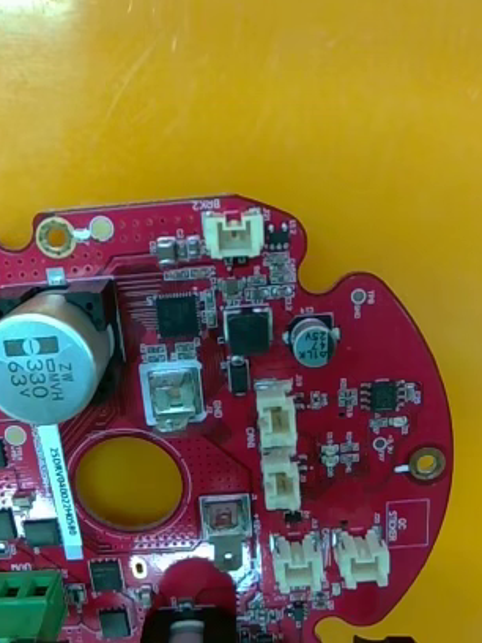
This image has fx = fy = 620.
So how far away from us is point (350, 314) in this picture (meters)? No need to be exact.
0.10 meters
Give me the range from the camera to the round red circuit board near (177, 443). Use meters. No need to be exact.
0.10 meters
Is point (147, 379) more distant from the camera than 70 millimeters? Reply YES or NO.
YES
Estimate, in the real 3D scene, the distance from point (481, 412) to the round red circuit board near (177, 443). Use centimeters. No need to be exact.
6 centimeters
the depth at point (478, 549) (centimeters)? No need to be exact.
13 centimeters
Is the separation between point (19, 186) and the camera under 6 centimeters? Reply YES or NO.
NO
